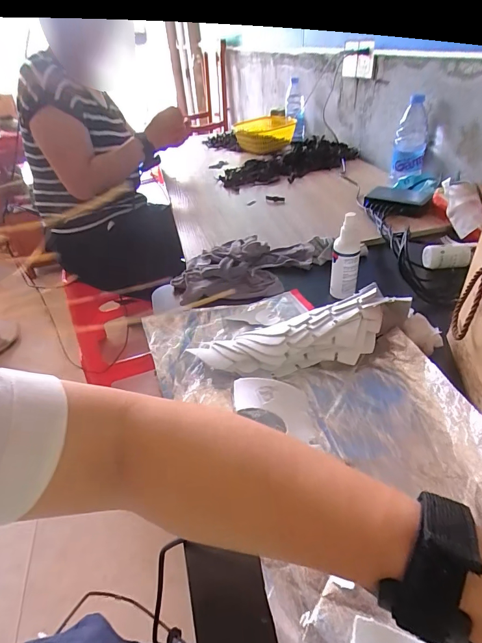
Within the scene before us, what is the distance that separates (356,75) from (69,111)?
853mm

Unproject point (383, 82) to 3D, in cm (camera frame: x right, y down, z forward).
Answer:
(39.1, -65.7, 103.7)

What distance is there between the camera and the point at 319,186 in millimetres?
975

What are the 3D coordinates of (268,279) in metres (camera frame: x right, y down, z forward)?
(0.046, -0.070, 0.633)

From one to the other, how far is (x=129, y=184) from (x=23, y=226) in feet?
4.23

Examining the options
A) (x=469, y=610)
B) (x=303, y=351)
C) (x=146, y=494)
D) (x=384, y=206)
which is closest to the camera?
(x=469, y=610)

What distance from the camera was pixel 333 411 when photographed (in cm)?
42.1

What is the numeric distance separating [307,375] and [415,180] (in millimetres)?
660

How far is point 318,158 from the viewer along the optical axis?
1112mm

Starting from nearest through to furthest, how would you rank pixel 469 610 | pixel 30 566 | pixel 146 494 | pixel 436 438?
pixel 469 610, pixel 146 494, pixel 436 438, pixel 30 566

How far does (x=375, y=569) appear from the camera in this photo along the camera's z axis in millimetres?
168

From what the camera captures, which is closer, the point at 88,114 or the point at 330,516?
the point at 330,516

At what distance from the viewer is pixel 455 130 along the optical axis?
823 millimetres

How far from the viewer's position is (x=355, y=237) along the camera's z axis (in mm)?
529

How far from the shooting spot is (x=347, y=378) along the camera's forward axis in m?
0.46

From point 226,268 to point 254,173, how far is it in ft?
1.82

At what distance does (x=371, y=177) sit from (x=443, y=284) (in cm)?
63.8

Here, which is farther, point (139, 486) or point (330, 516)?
point (139, 486)

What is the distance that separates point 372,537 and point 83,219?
118.1cm

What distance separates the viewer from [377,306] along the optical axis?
467mm

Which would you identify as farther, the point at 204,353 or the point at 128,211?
the point at 128,211

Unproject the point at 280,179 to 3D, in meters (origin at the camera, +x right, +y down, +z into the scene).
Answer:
(0.112, -0.399, 1.062)

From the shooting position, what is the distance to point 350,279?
22.60 inches
